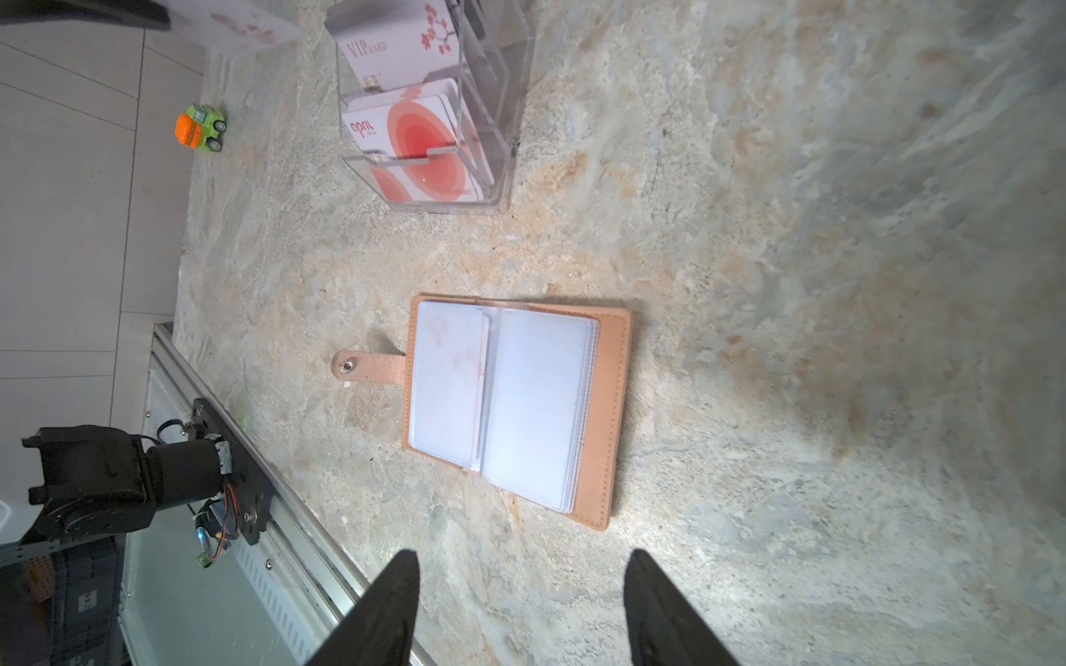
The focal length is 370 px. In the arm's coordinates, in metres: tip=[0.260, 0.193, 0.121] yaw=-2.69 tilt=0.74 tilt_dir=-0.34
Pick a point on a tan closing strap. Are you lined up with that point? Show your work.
Tan closing strap: pixel (357, 366)
Going straight down, the gripper lands at: (637, 469)
Gap right in the image ≈ -0.198 m
Gap up in the image ≈ 0.047 m
Image right, in the arm's axes = (cos(yaw), sin(yaw)) = (cos(-2.69), sin(-2.69)) = (-0.900, -0.436)
Image up, in the arm's axes = (-sin(yaw), cos(yaw)) = (0.436, -0.900)
Move = gap right × image right + gap up × image up = -0.198 × (-0.900, -0.436) + 0.047 × (0.436, -0.900) = (0.199, 0.044) m
New position = tip + move = (0.260, 0.193) + (0.199, 0.044) = (0.459, 0.237) m
Length of the move = √(0.199² + 0.044²) = 0.204 m
Lined up (within 0.02 m)? 0.204 ≥ 0.02, so no
